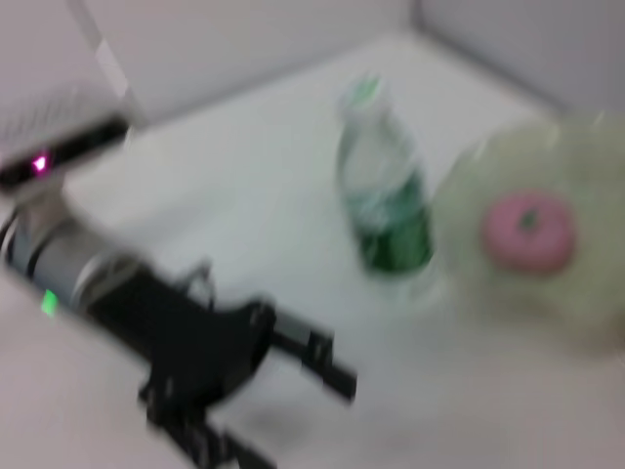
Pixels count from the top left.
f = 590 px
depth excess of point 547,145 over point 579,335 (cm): 9.0
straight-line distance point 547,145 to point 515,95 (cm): 15.7
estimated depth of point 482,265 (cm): 45.8
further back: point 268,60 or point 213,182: point 268,60
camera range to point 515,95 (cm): 62.3
